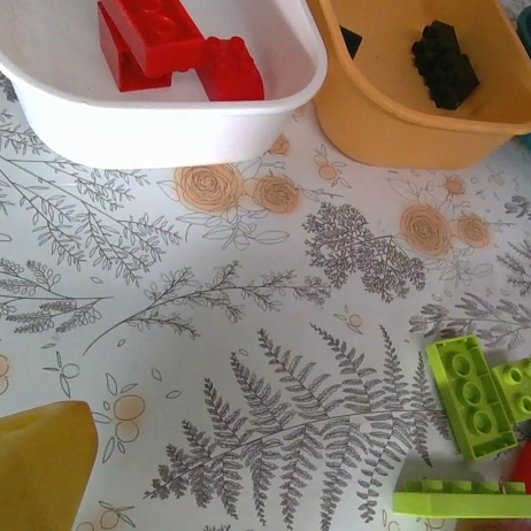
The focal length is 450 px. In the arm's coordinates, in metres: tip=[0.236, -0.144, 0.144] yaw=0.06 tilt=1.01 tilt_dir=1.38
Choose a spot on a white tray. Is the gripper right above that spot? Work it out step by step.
White tray: pixel (35, 25)
Spot straight below the gripper: (209, 465)
Offset right in the image ≈ -0.130 m
Offset up in the image ≈ 0.233 m
Image right, in the arm's axes = (cos(yaw), sin(yaw)) = (cos(0.06), sin(0.06)) = (0.998, 0.060)
Image up, in the arm's axes = (-sin(yaw), cos(yaw)) = (-0.060, 0.998)
Move = offset right × image right + offset up × image up = -0.130 × (0.998, 0.060) + 0.233 × (-0.060, 0.998) = (-0.144, 0.225) m
Target = tip + move = (0.236, -0.144) + (-0.144, 0.225) = (0.092, 0.081) m
Distance to move = √((-0.144)² + 0.225²) = 0.267 m
Lined up (within 0.02 m)? 0.267 ≥ 0.02, so no
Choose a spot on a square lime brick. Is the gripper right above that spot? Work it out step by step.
Square lime brick: pixel (520, 384)
Spot straight below the gripper: (209, 465)
Offset right in the image ≈ 0.167 m
Offset up in the image ≈ 0.044 m
Image right, in the arm's axes = (cos(yaw), sin(yaw)) = (cos(0.06), sin(0.06)) = (0.998, 0.060)
Image up, in the arm's axes = (-sin(yaw), cos(yaw)) = (-0.060, 0.998)
Move = offset right × image right + offset up × image up = 0.167 × (0.998, 0.060) + 0.044 × (-0.060, 0.998) = (0.164, 0.054) m
Target = tip + move = (0.236, -0.144) + (0.164, 0.054) = (0.400, -0.090) m
Distance to move = √(0.164² + 0.054²) = 0.173 m
Lined up (within 0.02 m)? 0.173 ≥ 0.02, so no
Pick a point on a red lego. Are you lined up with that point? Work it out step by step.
Red lego: pixel (164, 41)
Spot straight below the gripper: (209, 465)
Offset right in the image ≈ -0.052 m
Offset up in the image ≈ 0.186 m
Image right, in the arm's axes = (cos(yaw), sin(yaw)) = (cos(0.06), sin(0.06)) = (0.998, 0.060)
Image up, in the arm's axes = (-sin(yaw), cos(yaw)) = (-0.060, 0.998)
Move = offset right × image right + offset up × image up = -0.052 × (0.998, 0.060) + 0.186 × (-0.060, 0.998) = (-0.063, 0.183) m
Target = tip + move = (0.236, -0.144) + (-0.063, 0.183) = (0.173, 0.039) m
Distance to move = √((-0.063)² + 0.183²) = 0.194 m
Lined up (within 0.02 m)? 0.194 ≥ 0.02, so no
